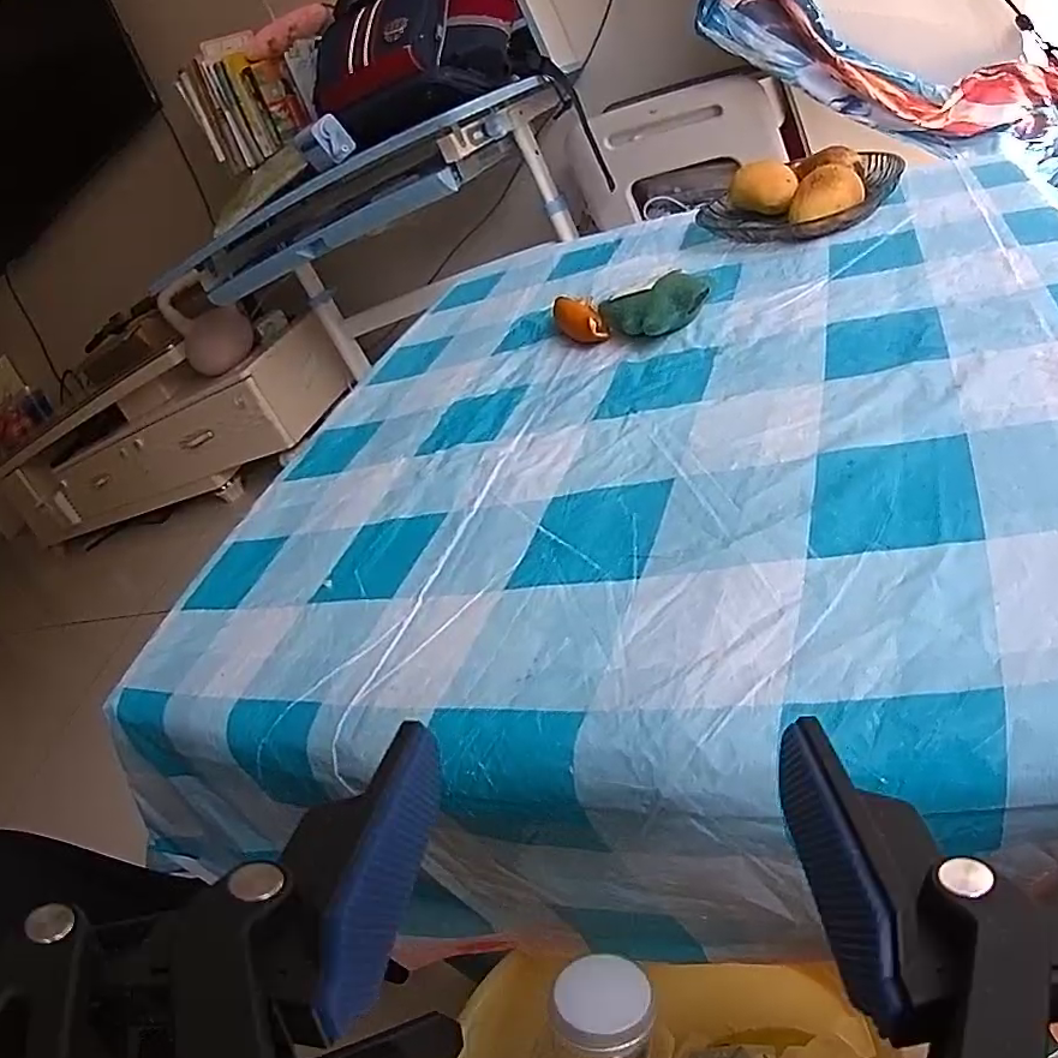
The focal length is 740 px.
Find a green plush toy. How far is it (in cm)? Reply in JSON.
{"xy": [667, 305], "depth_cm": 37.0}
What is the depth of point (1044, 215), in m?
0.34
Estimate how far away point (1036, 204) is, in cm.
35.5
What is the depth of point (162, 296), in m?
1.34
